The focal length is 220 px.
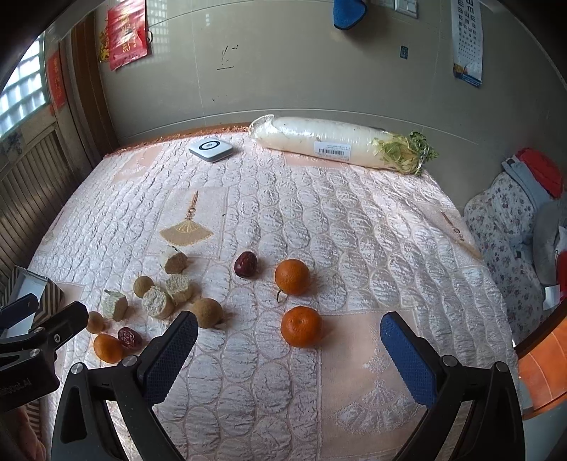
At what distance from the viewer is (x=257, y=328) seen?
184mm

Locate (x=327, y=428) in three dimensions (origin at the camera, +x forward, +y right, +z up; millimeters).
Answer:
(127, 33, -138)

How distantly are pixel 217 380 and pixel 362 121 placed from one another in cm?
80.5

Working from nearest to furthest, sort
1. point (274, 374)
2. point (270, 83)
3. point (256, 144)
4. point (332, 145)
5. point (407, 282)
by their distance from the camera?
point (274, 374) → point (407, 282) → point (332, 145) → point (256, 144) → point (270, 83)

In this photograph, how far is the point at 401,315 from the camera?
18.7cm

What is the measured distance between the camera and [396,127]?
63.5 centimetres

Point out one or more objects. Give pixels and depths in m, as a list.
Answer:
- wrapped white radish [330,142]: 0.317 m

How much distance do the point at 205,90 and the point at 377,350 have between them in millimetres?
769

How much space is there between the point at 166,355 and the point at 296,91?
731 mm

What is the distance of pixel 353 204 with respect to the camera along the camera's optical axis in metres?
0.285

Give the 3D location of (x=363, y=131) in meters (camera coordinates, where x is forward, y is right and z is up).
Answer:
(0.302, 0.128, 0.197)

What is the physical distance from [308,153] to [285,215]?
0.151 metres

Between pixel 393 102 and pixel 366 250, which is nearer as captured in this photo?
pixel 366 250

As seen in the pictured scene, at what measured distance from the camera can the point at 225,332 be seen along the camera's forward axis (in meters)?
0.181

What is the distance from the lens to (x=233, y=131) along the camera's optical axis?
1.491ft

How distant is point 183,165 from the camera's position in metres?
0.362

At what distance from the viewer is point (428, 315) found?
0.600 ft

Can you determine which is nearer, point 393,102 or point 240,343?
point 240,343
